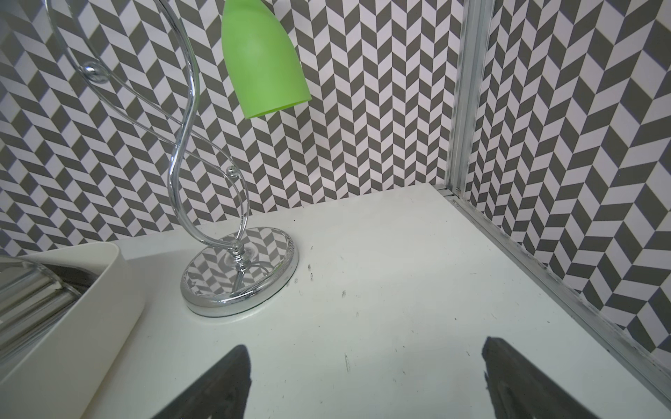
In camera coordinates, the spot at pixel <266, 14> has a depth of 9.3 inches.
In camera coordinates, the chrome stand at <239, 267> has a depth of 12.1 inches.
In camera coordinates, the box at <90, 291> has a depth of 8.0 inches.
